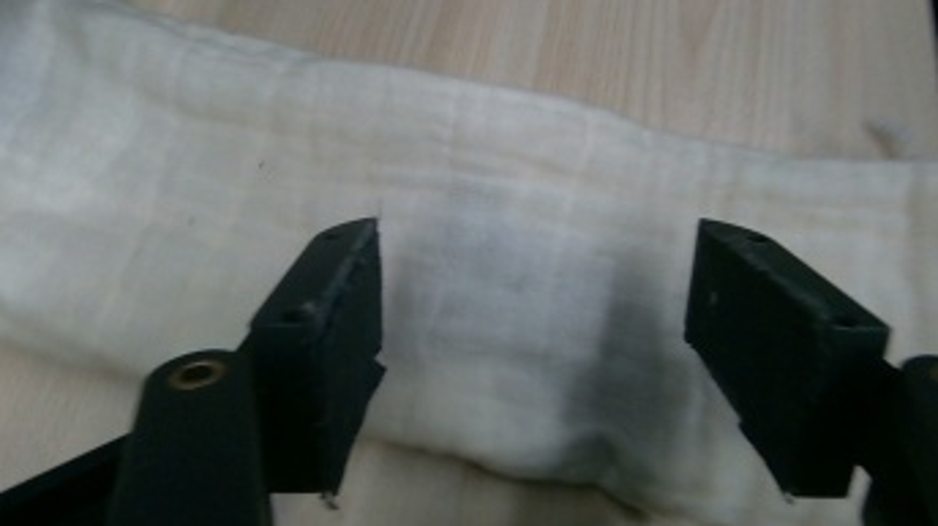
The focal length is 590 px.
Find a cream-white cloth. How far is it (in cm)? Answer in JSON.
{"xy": [143, 148], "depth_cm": 13.3}
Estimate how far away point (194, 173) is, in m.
0.132
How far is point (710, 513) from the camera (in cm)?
11.2
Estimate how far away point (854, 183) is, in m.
0.143
